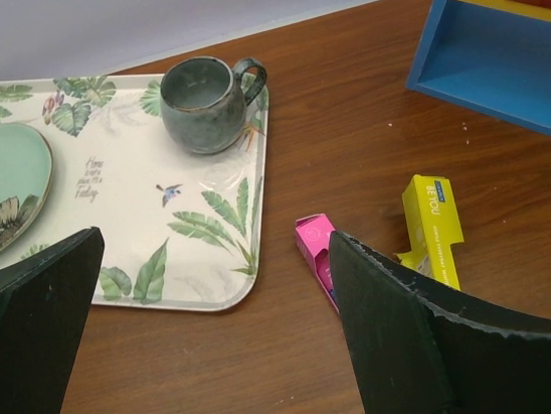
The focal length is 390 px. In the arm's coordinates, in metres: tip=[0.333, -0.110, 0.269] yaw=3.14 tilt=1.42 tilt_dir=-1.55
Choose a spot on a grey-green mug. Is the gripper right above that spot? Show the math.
Grey-green mug: at (214, 124)
Spot straight below the gripper: (267, 350)
Offset right in the picture ≈ -0.039 m
Offset up in the picture ≈ 0.210 m
Picture right, in the arm's axes = (cos(yaw), sin(yaw)) = (cos(3.14), sin(3.14)) = (-1.000, 0.002)
Picture up, in the arm's axes = (-sin(yaw), cos(yaw)) = (-0.002, -1.000)
Move = offset right · picture right + offset up · picture up = -0.039 · (-1.000, 0.002) + 0.210 · (-0.002, -1.000) = (0.039, -0.210) m
Target = tip + move = (0.333, -0.110) + (0.039, -0.210) = (0.372, -0.320) m
Length of the move = √(0.039² + (-0.210)²) = 0.214 m
Lined up (within 0.02 m)? 0.214 ≥ 0.02, so no
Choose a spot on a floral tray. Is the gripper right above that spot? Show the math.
Floral tray: at (176, 213)
Spot straight below the gripper: (267, 350)
Offset right in the picture ≈ -0.094 m
Offset up in the picture ≈ 0.144 m
Picture right, in the arm's axes = (cos(yaw), sin(yaw)) = (cos(3.14), sin(3.14)) = (-1.000, 0.002)
Picture up, in the arm's axes = (-sin(yaw), cos(yaw)) = (-0.002, -1.000)
Move = offset right · picture right + offset up · picture up = -0.094 · (-1.000, 0.002) + 0.144 · (-0.002, -1.000) = (0.094, -0.144) m
Target = tip + move = (0.333, -0.110) + (0.094, -0.144) = (0.427, -0.254) m
Length of the move = √(0.094² + (-0.144)²) = 0.172 m
Lined up (within 0.02 m)? 0.172 ≥ 0.02, so no
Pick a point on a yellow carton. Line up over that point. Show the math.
Yellow carton: at (428, 201)
Spot straight below the gripper: (267, 350)
Offset right in the picture ≈ 0.150 m
Offset up in the picture ≈ 0.102 m
Picture right, in the arm's axes = (cos(yaw), sin(yaw)) = (cos(3.14), sin(3.14)) = (-1.000, 0.002)
Picture up, in the arm's axes = (-sin(yaw), cos(yaw)) = (-0.002, -1.000)
Move = offset right · picture right + offset up · picture up = 0.150 · (-1.000, 0.002) + 0.102 · (-0.002, -1.000) = (-0.150, -0.102) m
Target = tip + move = (0.333, -0.110) + (-0.150, -0.102) = (0.183, -0.212) m
Length of the move = √((-0.150)² + (-0.102)²) = 0.181 m
Lined up before the move (within 0.02 m)? 0.181 ≥ 0.02, so no
